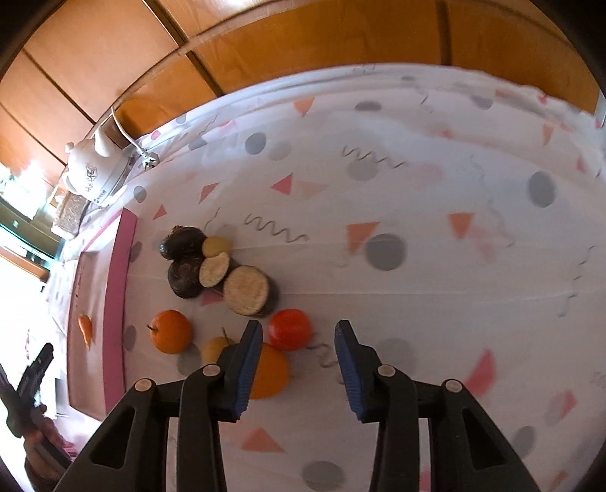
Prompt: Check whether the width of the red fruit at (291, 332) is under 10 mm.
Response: no

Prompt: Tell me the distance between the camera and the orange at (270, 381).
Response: 127 mm

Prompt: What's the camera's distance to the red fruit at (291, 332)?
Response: 141 mm

